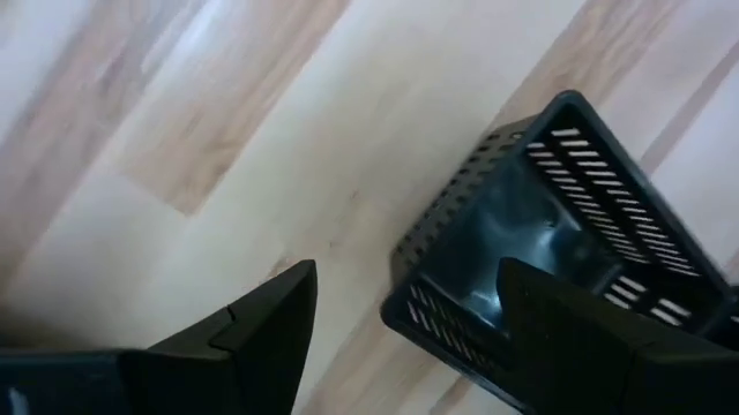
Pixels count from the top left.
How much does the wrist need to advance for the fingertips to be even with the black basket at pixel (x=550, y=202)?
101 millimeters
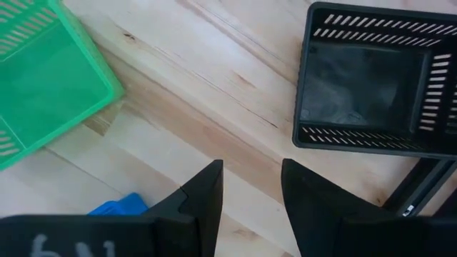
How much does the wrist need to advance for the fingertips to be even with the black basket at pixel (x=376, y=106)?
138 millimeters
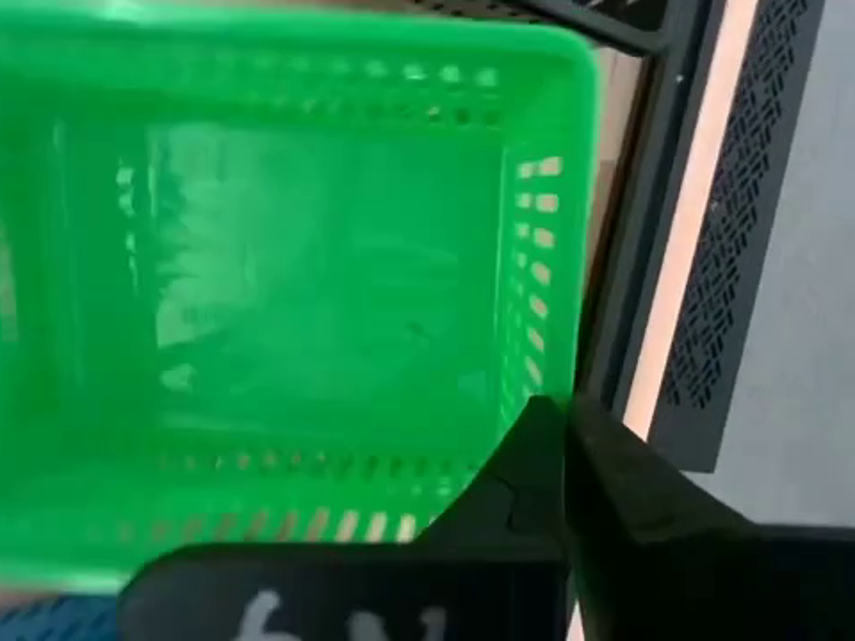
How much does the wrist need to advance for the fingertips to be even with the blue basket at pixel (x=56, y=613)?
47 millimeters
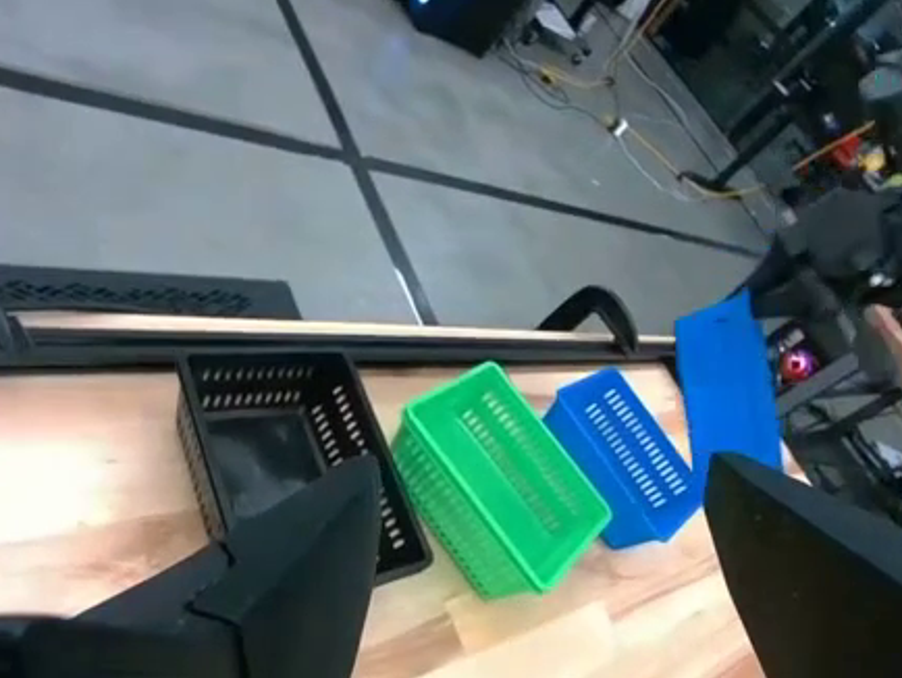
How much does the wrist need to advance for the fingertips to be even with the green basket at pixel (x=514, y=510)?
372 millimeters
